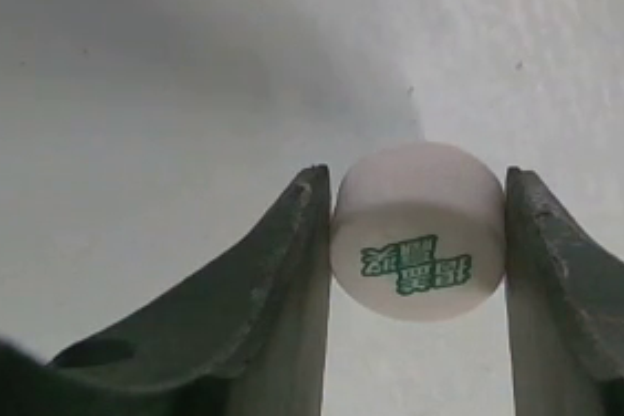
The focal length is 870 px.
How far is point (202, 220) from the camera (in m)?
0.165
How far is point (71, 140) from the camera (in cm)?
15.2
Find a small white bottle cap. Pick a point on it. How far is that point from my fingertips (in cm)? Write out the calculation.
Where the fingertips would meet: at (421, 193), depth ~ 14.9 cm
Small white bottle cap: at (417, 233), depth ~ 13.7 cm
Ahead = object depth - fingertip depth = 13.7 - 14.9 = -1.2 cm
Right of the fingertips ~ -0.1 cm
Down from the fingertips ~ 0.5 cm
Distance = sqrt(ahead**2 + right**2 + down**2) = sqrt((-1.2)**2 + (-0.1)**2 + 0.5**2) = 1.3 cm
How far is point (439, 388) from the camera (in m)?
0.196
